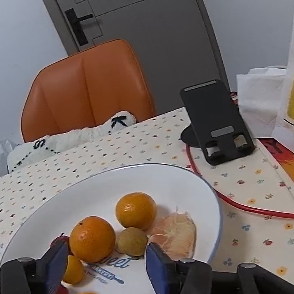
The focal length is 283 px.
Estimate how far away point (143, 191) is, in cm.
29.6
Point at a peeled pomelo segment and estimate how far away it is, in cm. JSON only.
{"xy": [174, 235], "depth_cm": 22.0}
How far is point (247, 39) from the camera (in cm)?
110.9
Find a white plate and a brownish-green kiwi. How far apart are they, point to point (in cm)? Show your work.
White plate: at (206, 195), depth ≈ 22.8 cm
Brownish-green kiwi: at (131, 241), depth ≈ 23.4 cm
Offset across the image ≈ 7.4 cm
Depth offset = 23.4 - 22.8 = 0.6 cm
Distance = sqrt(offset across the image^2 + depth offset^2) = sqrt(7.4^2 + 0.6^2) = 7.4 cm
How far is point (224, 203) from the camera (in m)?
0.26
